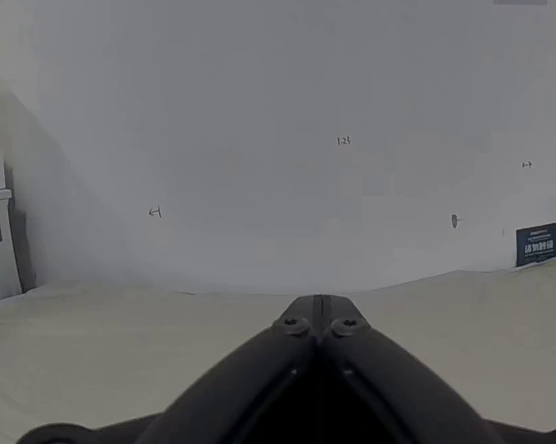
**Question:** The point at <232, 190> is how far from the camera (cm)? Answer in a sentence.
**Answer:** From the viewpoint of this photo, the point at <232, 190> is 121.7 cm away.

**Question:** Figure out whether the point at <372, 336> or the point at <362, 70> is nearer the camera. Answer in a sentence.
**Answer:** Between the point at <362, 70> and the point at <372, 336>, the one closer to the camera is the point at <372, 336>.

**Question:** In this picture, how far from the camera is the point at <43, 354> (cm)? Answer in a sentence.
**Answer:** The distance from the camera to the point at <43, 354> is 76.9 cm.

